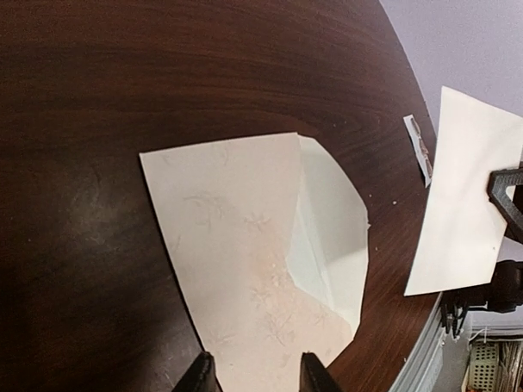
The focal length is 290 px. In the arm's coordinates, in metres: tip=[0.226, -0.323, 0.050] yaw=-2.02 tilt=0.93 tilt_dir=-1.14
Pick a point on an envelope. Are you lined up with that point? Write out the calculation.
Envelope: pixel (263, 217)
Where the gripper would land if lowered vertically: (196, 344)
Gap right in the image ≈ 0.037 m
Gap up in the image ≈ 0.067 m
Image right, in the arm's axes = (cos(yaw), sin(yaw)) = (cos(-2.02), sin(-2.02)) = (-0.434, -0.901)
Image up, in the arm's axes = (-sin(yaw), cos(yaw)) = (0.901, -0.434)
Move = gap right × image right + gap up × image up = 0.037 × (-0.434, -0.901) + 0.067 × (0.901, -0.434) = (0.044, -0.062) m
Target = tip + move = (0.226, -0.323) + (0.044, -0.062) = (0.270, -0.385) m
Distance to move = √(0.044² + (-0.062)²) = 0.076 m
Lined up (within 0.02 m)? 0.076 ≥ 0.02, so no
